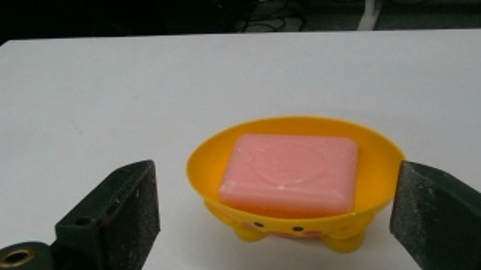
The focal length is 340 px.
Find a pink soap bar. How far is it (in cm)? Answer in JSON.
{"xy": [290, 173], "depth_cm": 18.7}
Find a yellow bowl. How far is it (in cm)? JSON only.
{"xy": [338, 229], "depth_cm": 17.3}
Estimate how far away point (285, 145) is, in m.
0.201
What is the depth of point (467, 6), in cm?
144.4
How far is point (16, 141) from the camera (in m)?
0.379
